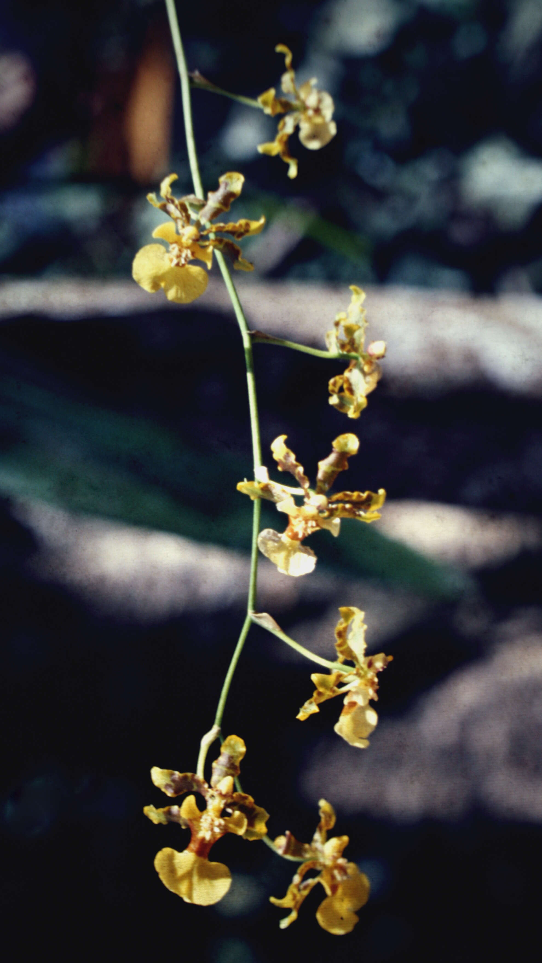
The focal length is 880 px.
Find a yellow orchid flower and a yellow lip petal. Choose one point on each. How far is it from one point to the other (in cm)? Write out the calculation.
Yellow orchid flower: at (204, 824), depth ≈ 15.3 cm
Yellow lip petal: at (193, 876), depth ≈ 15.4 cm
Difference in the image plane ≈ 1.0 cm
Depth difference = 15.4 - 15.3 = 0.1 cm
Straight-line distance = √(difference in the image plane² + depth difference²) = √(1.0² + 0.1²) = 1.0 cm
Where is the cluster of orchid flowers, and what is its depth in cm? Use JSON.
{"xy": [275, 547], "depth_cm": 15.8}
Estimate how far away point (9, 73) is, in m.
0.201
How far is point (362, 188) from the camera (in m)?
0.209
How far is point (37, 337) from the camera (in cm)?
20.3
